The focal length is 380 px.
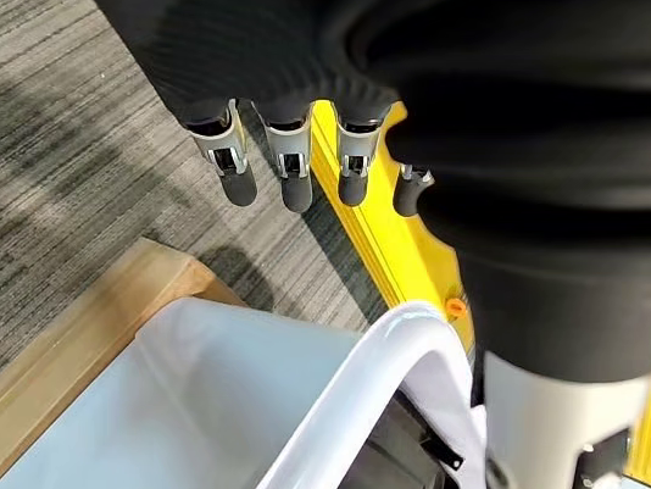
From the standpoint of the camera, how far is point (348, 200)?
189 millimetres

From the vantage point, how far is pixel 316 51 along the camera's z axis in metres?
0.07

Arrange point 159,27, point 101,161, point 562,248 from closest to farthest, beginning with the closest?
point 562,248 < point 159,27 < point 101,161

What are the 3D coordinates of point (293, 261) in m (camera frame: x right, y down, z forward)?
(-0.069, 0.038, 0.810)

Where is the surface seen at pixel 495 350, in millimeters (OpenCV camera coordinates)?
(30, 19, 66)

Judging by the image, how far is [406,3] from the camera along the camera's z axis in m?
0.05

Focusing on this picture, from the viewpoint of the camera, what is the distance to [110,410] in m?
0.30

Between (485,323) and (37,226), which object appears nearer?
(485,323)

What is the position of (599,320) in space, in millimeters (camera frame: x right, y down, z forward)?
(38, 11, 53)

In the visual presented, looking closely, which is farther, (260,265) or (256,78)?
(260,265)

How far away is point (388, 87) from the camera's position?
64mm

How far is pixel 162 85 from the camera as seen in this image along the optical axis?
9.1cm

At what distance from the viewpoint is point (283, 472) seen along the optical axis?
0.500ft

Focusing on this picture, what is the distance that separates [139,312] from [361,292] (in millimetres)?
684

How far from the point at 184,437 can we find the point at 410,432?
18.6 cm

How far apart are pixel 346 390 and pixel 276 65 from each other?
5.54 inches

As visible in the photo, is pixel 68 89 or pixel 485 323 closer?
pixel 485 323

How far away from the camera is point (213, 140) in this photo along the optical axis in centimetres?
13.5

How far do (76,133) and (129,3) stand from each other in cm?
55.2

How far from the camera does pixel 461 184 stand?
0.203 ft

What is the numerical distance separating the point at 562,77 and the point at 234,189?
5.52 inches

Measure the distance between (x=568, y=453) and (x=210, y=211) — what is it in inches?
25.58

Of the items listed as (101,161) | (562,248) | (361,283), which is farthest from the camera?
(361,283)
